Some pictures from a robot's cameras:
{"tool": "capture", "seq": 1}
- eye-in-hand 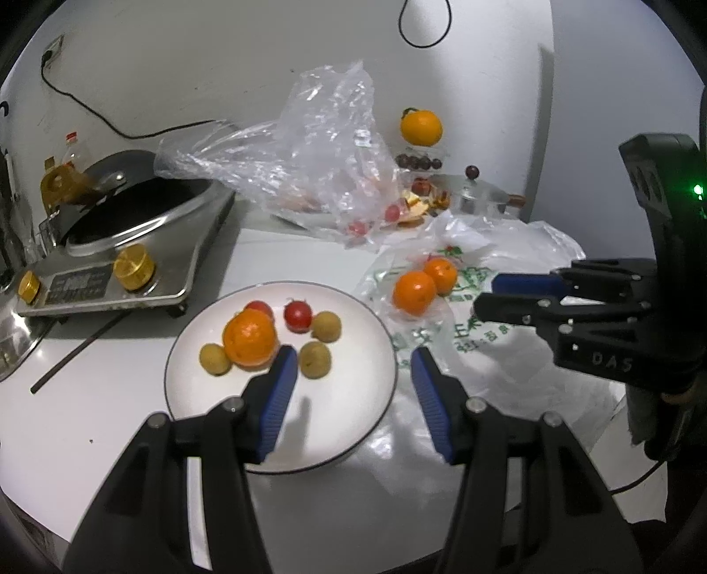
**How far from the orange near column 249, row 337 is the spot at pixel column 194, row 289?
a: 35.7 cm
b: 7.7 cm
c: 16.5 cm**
c: 16.5 cm

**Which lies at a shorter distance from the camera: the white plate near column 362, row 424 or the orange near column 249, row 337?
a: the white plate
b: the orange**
a: the white plate

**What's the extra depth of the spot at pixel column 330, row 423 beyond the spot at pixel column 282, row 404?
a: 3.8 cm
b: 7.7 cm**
b: 7.7 cm

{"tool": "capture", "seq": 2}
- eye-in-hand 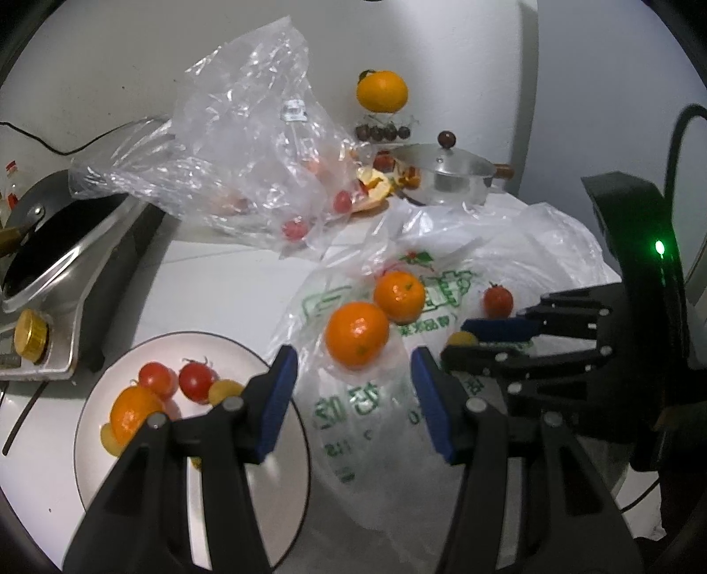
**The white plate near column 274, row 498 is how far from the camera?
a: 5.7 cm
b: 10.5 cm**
b: 10.5 cm

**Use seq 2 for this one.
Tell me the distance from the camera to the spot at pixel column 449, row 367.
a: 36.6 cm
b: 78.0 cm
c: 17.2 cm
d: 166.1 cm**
c: 17.2 cm

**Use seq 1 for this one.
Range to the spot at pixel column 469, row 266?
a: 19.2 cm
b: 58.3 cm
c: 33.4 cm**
c: 33.4 cm

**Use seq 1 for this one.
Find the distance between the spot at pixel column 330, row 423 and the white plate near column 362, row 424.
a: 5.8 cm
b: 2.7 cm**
b: 2.7 cm

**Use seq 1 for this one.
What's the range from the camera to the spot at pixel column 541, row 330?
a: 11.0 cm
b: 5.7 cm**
a: 11.0 cm

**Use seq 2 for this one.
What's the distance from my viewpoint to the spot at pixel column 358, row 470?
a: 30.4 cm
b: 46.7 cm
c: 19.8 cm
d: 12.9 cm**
d: 12.9 cm

